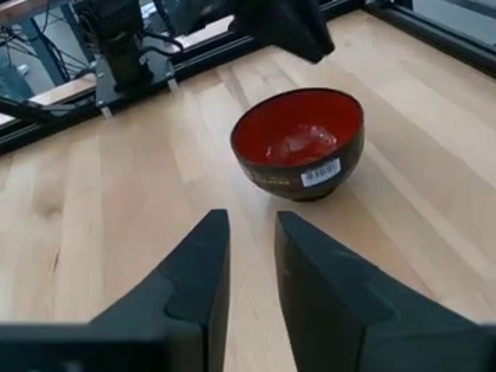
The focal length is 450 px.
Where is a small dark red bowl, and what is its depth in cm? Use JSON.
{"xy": [298, 133], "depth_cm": 43.0}
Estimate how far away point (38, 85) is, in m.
2.433
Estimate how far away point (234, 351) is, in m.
0.311
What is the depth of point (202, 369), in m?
0.059
